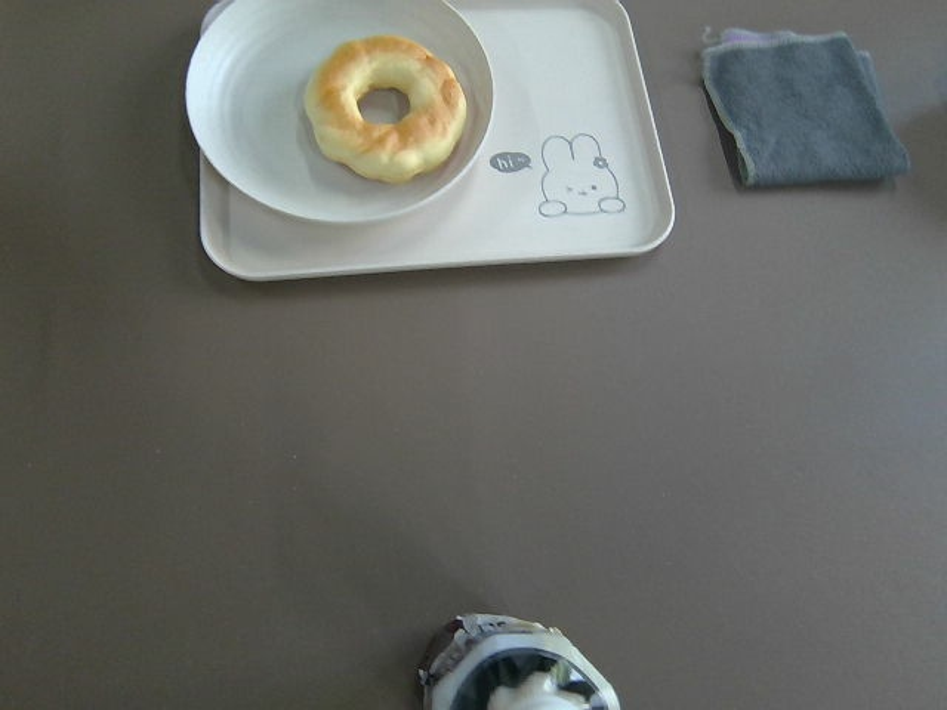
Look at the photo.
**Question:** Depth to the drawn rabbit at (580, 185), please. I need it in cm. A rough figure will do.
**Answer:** 47 centimeters.

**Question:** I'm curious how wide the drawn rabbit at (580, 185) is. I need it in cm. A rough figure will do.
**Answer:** 5 centimeters.

